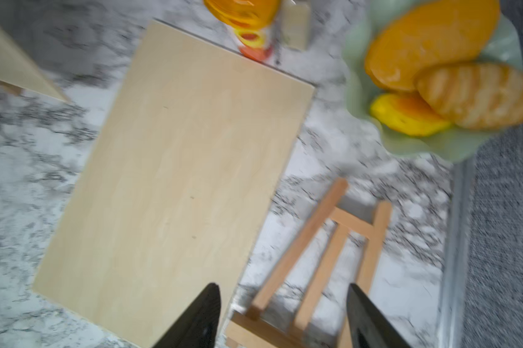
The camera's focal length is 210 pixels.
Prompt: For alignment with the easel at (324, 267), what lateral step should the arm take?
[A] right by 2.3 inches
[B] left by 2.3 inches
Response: A

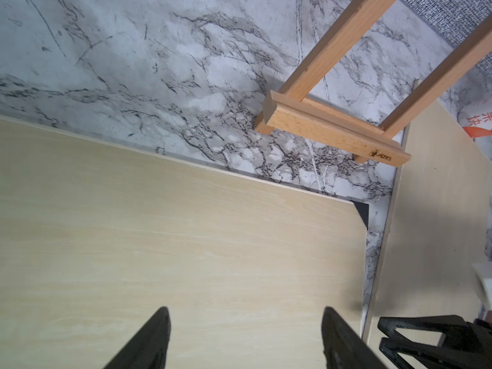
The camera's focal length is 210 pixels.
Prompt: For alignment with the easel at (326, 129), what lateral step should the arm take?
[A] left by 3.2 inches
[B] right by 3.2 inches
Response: B

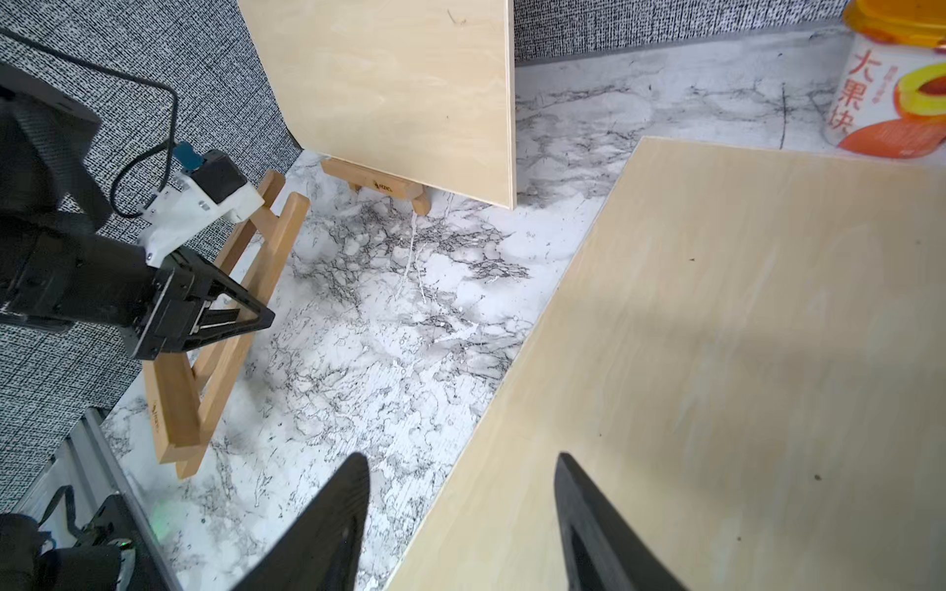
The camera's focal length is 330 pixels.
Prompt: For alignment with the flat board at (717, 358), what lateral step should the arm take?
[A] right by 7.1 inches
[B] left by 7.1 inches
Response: A

